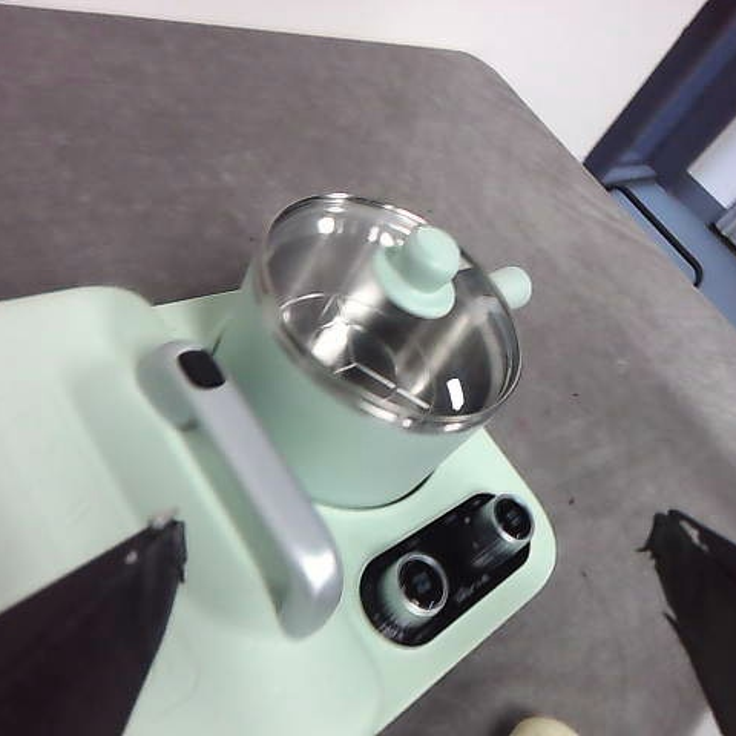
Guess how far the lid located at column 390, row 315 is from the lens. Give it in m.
That's 0.377 m.
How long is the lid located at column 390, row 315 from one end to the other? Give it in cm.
Around 15.3 cm, longest side.
